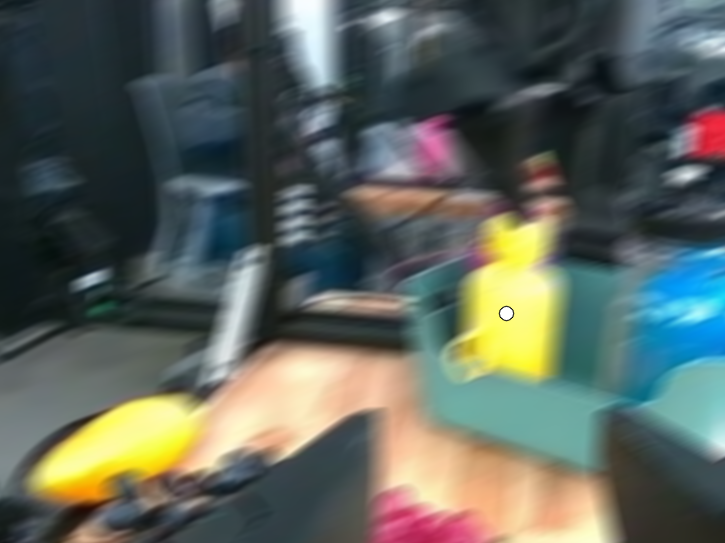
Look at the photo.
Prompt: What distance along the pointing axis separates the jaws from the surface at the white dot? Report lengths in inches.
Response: 14.8 inches ahead.

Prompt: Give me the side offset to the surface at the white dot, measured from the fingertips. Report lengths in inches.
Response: About 1.6 inches to the right, I think.

